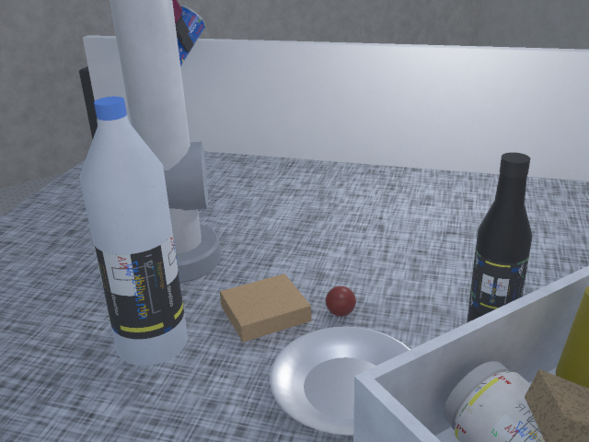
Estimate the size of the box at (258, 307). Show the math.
Real span ≈ 9.9 cm
Edges: (228, 317), (301, 295)
Apparent span = √((301 − 228)² + (317 − 295)²) = 76 px
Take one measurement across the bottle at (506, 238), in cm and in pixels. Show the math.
Real span ≈ 5.8 cm
Edges: (477, 235), (531, 242)
Apparent span = √((531 − 477)² + (242 − 235)²) = 54 px
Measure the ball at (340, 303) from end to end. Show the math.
Real span ≈ 3.9 cm
Edges: (340, 285), (340, 316)
Apparent span = 316 − 285 = 31 px
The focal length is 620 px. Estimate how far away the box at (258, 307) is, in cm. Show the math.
Depth = focal length × real span / apparent span = 620 × 9.9 / 76 = 80.8 cm
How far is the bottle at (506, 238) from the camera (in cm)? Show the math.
Depth = focal length × real span / apparent span = 620 × 5.8 / 54 = 66.6 cm
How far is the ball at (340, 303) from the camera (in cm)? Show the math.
Depth = focal length × real span / apparent span = 620 × 3.9 / 31 = 78.0 cm
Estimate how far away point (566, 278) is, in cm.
66.2
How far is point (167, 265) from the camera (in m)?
0.70
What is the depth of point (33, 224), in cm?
107.1
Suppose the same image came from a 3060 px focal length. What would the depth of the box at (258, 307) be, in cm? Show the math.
Depth = focal length × real span / apparent span = 3060 × 9.9 / 76 = 398.6 cm
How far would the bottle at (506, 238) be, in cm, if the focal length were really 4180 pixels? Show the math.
Depth = focal length × real span / apparent span = 4180 × 5.8 / 54 = 449.0 cm
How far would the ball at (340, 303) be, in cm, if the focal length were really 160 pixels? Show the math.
Depth = focal length × real span / apparent span = 160 × 3.9 / 31 = 20.1 cm
